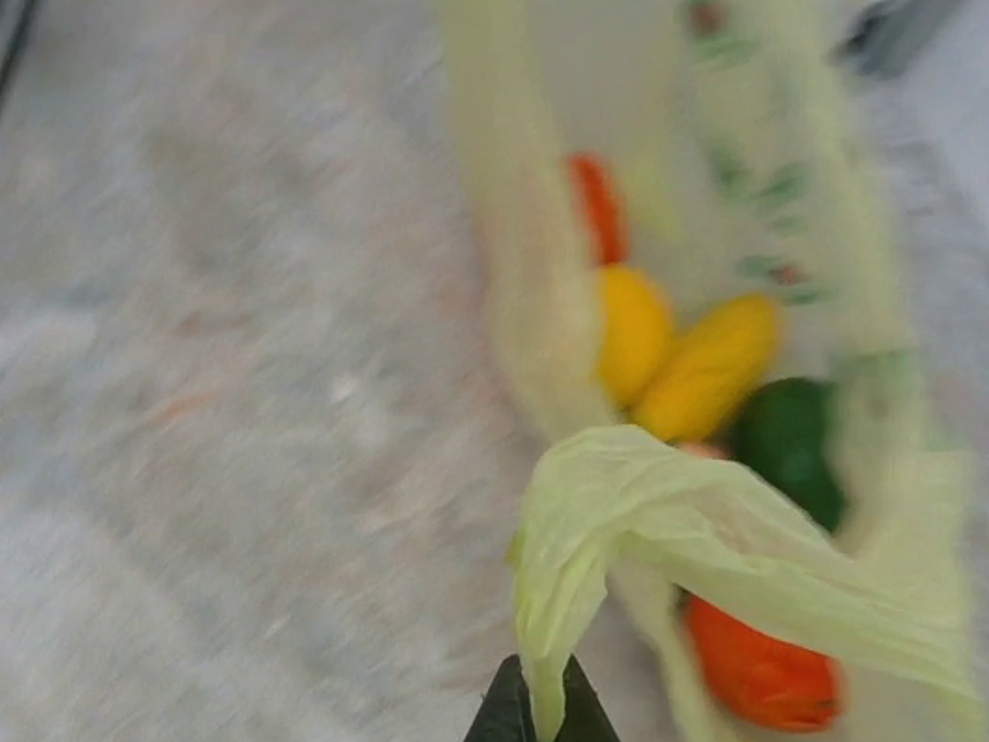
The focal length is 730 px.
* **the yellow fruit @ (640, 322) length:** 6cm
